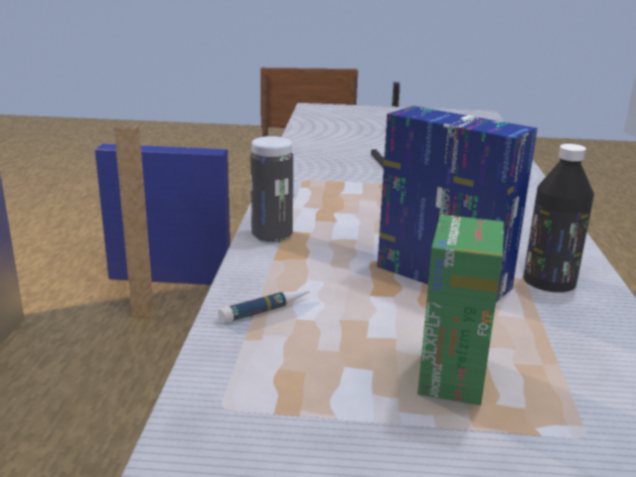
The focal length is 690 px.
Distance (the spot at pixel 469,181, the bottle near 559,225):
13.7 cm
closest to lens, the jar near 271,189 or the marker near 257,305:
the marker
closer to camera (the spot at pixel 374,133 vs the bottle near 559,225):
the bottle near 559,225
